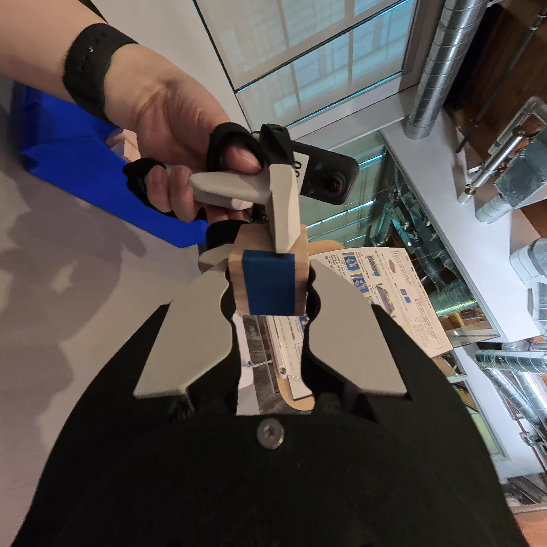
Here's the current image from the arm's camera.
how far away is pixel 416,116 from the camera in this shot Approx. 108.3 in.
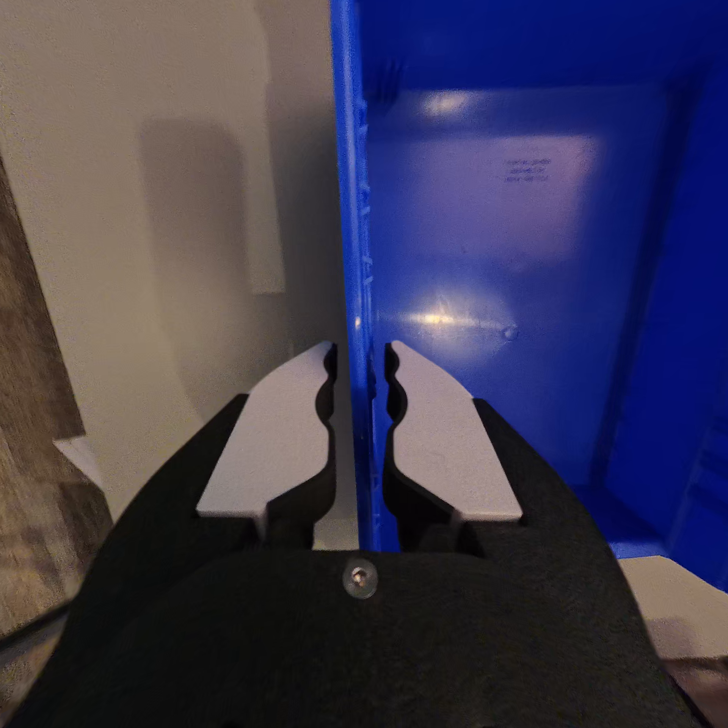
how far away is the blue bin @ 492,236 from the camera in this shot Approx. 7.1 in.
